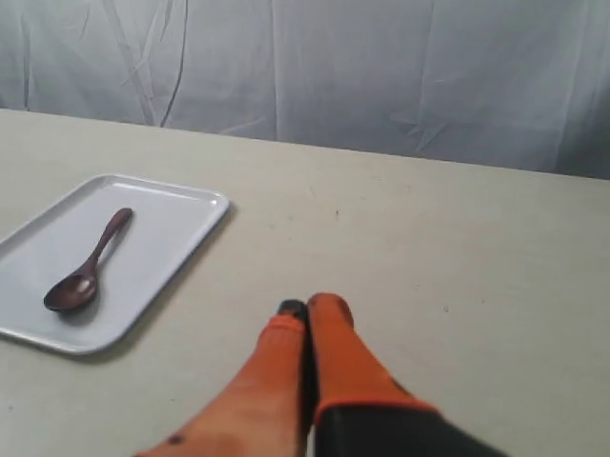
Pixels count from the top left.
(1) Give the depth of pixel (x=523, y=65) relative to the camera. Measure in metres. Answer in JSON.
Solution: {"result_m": 0.719}
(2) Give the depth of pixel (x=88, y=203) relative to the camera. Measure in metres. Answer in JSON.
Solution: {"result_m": 0.571}
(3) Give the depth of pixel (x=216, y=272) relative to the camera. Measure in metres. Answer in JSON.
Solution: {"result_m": 0.471}
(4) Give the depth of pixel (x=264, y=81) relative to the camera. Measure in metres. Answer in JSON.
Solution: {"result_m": 0.850}
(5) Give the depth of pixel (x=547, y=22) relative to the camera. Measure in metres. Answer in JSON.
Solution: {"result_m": 0.685}
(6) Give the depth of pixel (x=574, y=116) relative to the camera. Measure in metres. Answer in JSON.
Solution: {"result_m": 0.735}
